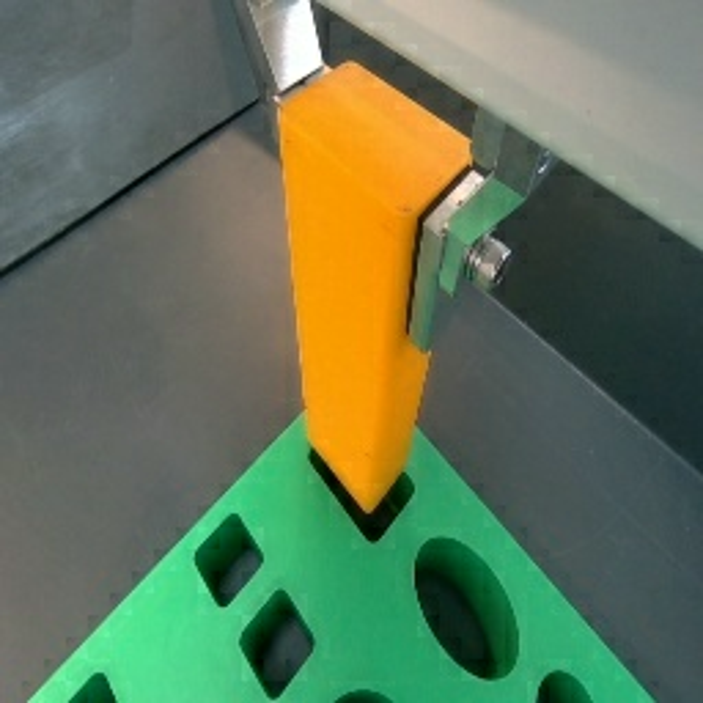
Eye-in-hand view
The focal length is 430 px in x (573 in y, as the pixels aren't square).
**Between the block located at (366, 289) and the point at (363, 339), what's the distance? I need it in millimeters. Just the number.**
17

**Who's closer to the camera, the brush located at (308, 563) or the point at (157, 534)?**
brush not visible

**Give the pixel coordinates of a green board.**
(330, 591)

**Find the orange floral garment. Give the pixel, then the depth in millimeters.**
not found

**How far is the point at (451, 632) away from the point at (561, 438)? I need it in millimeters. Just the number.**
132

